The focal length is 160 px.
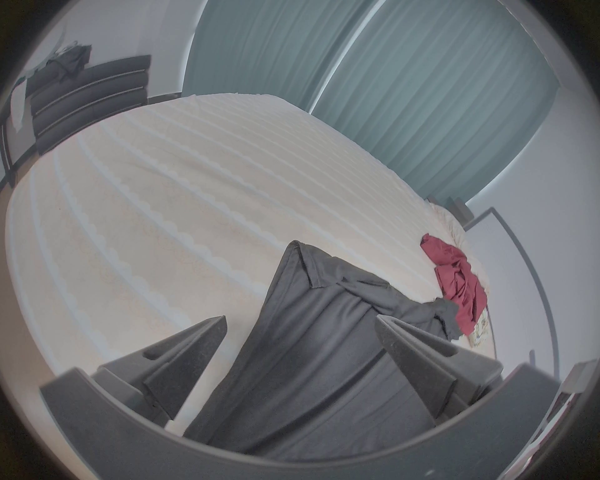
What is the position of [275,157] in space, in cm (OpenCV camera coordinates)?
(-6.0, -20.9, 38.4)

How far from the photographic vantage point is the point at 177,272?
0.156 metres

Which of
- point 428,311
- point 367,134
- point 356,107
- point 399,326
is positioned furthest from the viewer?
point 367,134

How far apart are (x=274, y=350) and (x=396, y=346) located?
13.3 centimetres

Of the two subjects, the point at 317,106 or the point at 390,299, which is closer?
the point at 390,299

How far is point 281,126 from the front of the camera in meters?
0.547

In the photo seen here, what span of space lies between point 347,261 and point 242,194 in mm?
220

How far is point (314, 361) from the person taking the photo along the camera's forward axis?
0.162m

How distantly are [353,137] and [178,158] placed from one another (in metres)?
1.442

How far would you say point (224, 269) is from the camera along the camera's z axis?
0.606ft

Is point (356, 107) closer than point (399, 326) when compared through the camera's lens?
No

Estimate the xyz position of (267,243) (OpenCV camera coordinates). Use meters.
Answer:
(-0.046, 0.005, 0.234)

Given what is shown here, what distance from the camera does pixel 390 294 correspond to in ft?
0.903

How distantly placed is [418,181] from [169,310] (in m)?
1.861

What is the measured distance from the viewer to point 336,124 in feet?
3.998

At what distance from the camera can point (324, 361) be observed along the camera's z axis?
16.6 cm

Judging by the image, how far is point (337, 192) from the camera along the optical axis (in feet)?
1.377

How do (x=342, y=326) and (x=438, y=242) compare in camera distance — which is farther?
(x=438, y=242)

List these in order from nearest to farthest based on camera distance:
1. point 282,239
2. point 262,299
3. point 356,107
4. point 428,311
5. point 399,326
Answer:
point 399,326, point 262,299, point 282,239, point 428,311, point 356,107

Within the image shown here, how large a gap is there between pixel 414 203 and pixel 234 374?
1069 millimetres

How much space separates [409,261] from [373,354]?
0.312 metres

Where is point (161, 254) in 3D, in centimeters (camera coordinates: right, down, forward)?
(-16.2, 1.8, 15.5)

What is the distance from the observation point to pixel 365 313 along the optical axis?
0.233 metres
